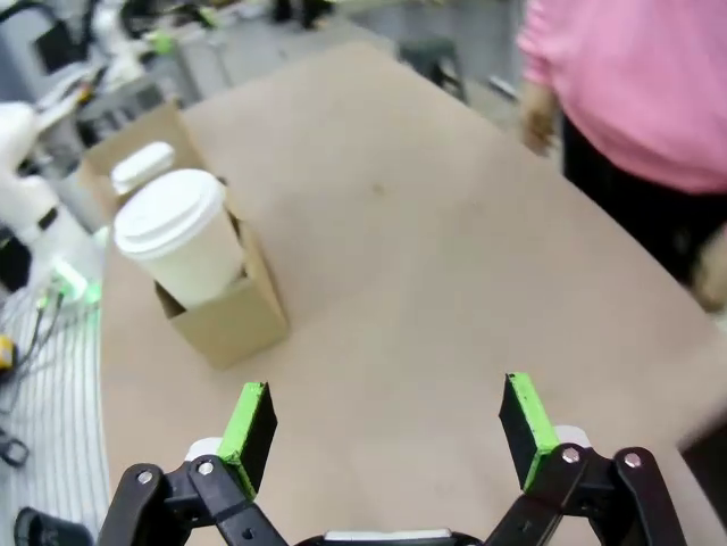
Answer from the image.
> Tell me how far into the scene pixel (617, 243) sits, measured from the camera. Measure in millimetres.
379 mm
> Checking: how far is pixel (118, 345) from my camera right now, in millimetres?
439 mm
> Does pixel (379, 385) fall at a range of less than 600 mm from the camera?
yes
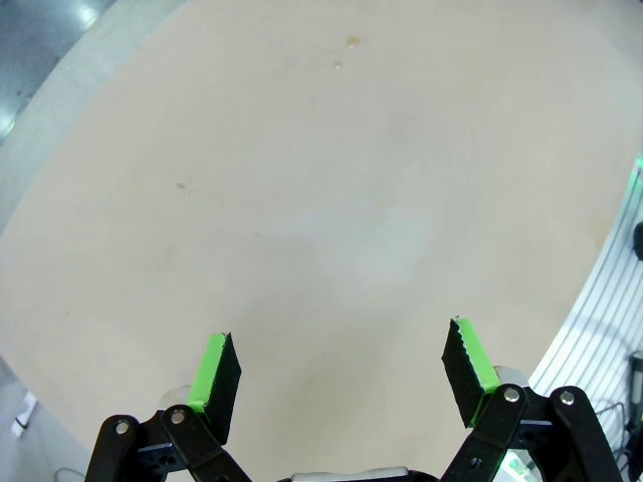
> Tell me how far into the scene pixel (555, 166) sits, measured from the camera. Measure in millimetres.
375 mm
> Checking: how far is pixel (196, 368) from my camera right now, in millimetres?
339 mm
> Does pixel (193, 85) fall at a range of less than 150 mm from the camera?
no
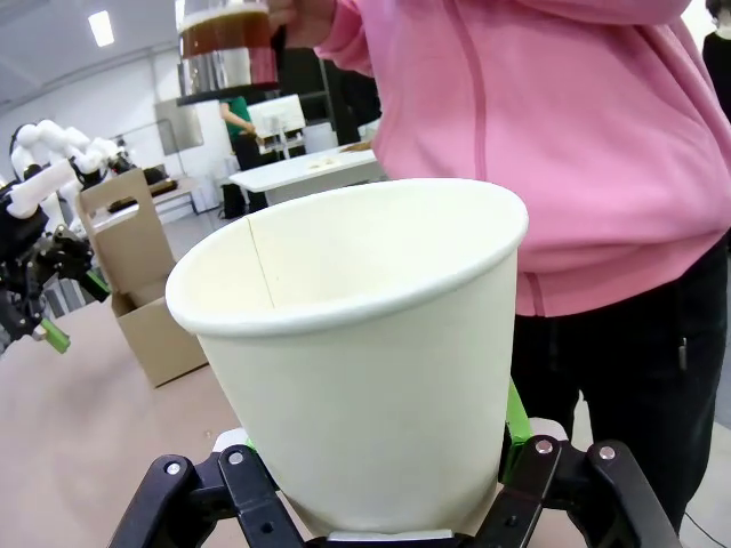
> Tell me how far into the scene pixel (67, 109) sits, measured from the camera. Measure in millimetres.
4512 mm
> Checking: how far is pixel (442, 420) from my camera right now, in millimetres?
76 mm
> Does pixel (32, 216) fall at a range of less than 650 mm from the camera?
yes
